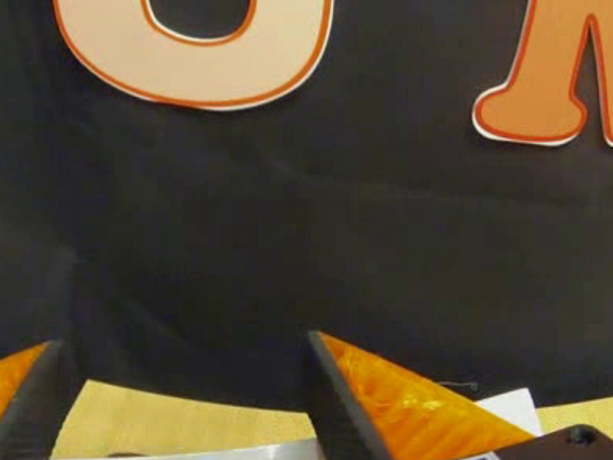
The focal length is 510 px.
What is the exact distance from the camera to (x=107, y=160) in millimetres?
524

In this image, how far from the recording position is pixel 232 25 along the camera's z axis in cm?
41.3

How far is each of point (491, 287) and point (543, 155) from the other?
17.4 cm

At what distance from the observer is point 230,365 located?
68.0cm

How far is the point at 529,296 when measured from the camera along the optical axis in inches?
20.93

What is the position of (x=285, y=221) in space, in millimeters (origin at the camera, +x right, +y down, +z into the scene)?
(-22, -10, 525)

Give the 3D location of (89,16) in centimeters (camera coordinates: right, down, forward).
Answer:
(-21.1, -24.1, 42.0)

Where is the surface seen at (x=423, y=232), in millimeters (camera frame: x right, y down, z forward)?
(120, 6, 504)

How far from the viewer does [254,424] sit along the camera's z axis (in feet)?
1.87

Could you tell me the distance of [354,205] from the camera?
0.50 meters

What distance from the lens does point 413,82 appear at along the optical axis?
417 millimetres

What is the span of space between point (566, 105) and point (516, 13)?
10.4cm

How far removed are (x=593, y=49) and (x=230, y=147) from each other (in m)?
0.37

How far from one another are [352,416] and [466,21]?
1.252ft

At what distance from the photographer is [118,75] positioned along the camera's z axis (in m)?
0.46

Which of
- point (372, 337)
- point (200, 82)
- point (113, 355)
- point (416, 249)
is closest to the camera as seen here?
point (200, 82)

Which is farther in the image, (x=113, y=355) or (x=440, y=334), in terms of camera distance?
(x=113, y=355)

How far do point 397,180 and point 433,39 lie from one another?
0.15m

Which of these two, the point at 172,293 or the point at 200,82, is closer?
the point at 200,82

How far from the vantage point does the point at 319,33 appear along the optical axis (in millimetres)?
403

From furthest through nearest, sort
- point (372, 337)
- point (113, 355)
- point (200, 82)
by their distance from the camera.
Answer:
point (113, 355)
point (372, 337)
point (200, 82)

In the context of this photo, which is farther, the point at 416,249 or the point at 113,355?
the point at 113,355

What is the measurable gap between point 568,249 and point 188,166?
1.390 feet
